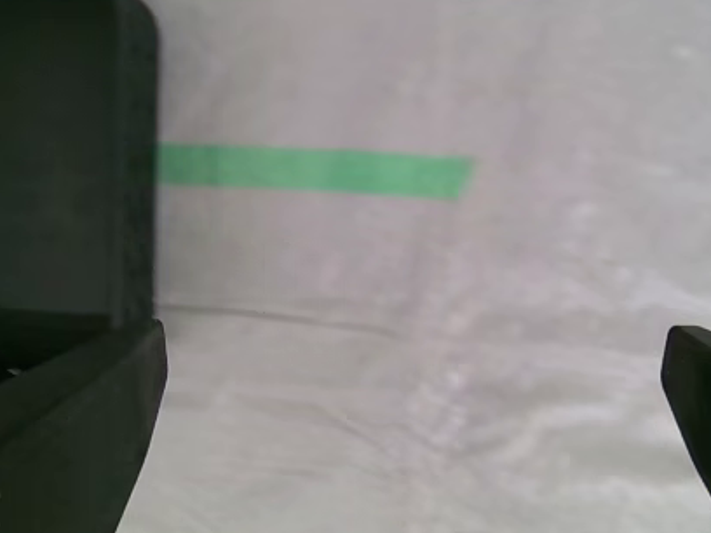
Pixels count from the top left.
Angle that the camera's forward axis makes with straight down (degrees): 9
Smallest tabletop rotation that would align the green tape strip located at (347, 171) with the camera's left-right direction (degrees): 3
